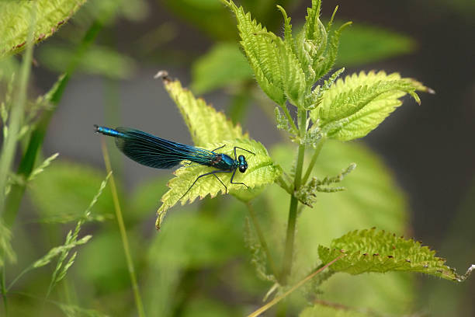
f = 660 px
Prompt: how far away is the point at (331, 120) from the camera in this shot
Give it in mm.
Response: 186

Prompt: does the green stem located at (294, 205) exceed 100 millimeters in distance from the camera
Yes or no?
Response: Yes.

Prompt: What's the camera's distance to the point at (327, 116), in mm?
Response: 186

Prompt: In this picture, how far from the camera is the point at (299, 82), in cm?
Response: 18

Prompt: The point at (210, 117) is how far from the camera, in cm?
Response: 21

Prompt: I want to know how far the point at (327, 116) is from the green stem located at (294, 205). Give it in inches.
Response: 1

